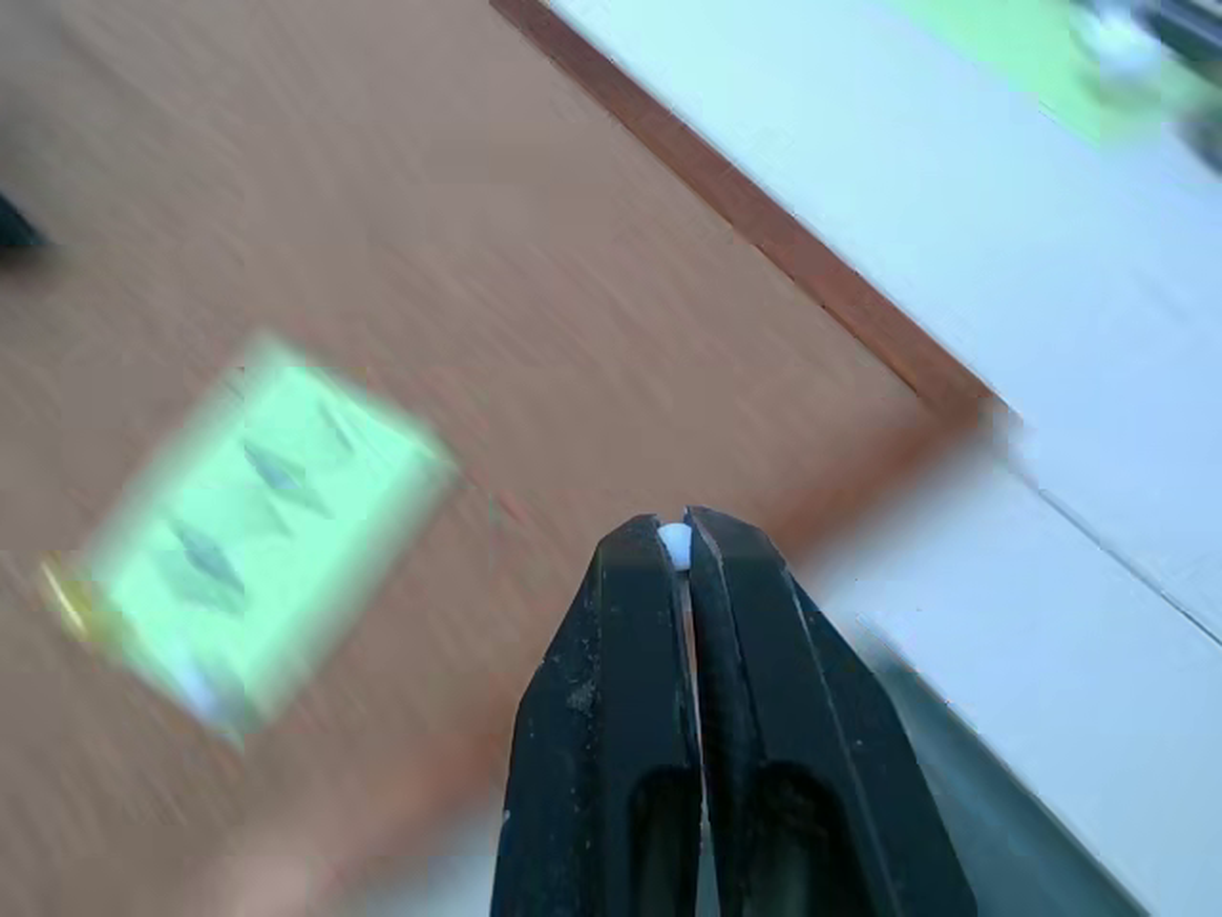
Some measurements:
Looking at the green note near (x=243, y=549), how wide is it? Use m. 0.080 metres wide.
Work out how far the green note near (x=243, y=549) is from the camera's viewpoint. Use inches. Roughly 6.7 inches.
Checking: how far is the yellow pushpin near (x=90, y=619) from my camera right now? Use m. 0.158 metres or so.
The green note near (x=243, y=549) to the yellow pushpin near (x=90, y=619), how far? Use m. Close to 0.033 metres.
